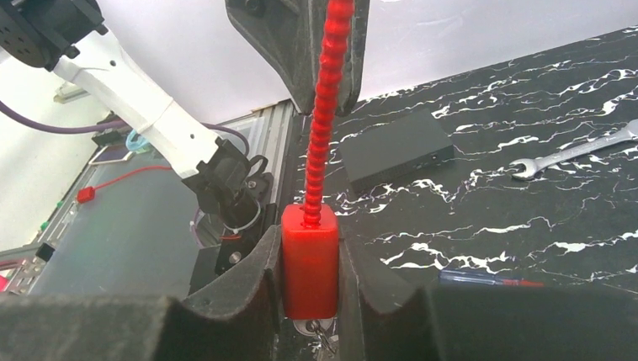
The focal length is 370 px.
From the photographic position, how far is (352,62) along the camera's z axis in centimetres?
12.4

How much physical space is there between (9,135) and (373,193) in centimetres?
153.2

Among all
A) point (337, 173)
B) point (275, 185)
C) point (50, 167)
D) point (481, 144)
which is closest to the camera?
point (481, 144)

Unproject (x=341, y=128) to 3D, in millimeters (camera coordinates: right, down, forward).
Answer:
(42, -97, 684)

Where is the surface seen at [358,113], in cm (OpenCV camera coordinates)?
(7.5, -12.8, 69.8)

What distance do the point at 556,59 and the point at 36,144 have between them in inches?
62.54

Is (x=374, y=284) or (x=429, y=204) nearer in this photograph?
(x=374, y=284)

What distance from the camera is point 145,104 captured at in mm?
435

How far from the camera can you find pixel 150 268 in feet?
1.990

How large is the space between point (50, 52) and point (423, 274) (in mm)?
477

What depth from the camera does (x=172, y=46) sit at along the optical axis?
0.728 metres

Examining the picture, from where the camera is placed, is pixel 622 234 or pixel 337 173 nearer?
pixel 622 234

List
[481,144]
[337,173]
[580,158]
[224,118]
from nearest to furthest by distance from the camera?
[580,158] < [481,144] < [337,173] < [224,118]

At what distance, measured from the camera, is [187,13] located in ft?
2.220

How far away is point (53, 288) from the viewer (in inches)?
26.05

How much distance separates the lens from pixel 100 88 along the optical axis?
1.351ft

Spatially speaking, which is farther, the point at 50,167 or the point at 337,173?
the point at 50,167

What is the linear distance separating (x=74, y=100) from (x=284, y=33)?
145.3 centimetres

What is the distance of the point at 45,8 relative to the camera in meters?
0.369

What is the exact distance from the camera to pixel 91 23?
1.303 feet

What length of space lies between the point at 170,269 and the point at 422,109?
1.646 ft

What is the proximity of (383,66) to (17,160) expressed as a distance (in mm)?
1367

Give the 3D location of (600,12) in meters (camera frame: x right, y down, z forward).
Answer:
(0.492, -0.294, 0.637)
